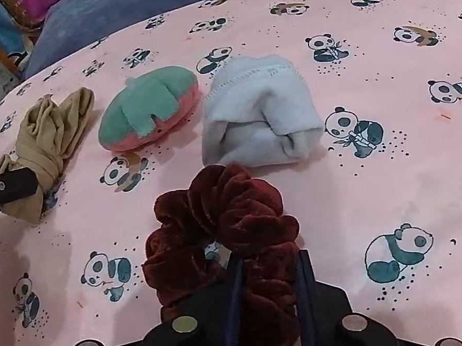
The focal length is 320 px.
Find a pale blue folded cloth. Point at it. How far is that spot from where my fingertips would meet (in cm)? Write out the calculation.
Where the fingertips would meet: pixel (272, 272), depth ≈ 12.9 cm
Pale blue folded cloth: pixel (262, 116), depth ≈ 14.3 cm
Ahead = object depth − fingertip depth = 14.3 − 12.9 = 1.4 cm
Right of the fingertips ≈ -0.5 cm
Down from the fingertips ≈ -6.7 cm
Straight-line distance = √(ahead² + right² + down²) = √(1.4² + (-0.5)² + (-6.7)²) = 6.9 cm
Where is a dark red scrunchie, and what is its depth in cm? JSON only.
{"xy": [226, 235], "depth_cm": 12.4}
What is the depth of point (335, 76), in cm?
19.7
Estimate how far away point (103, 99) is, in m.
0.248
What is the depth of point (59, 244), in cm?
17.4
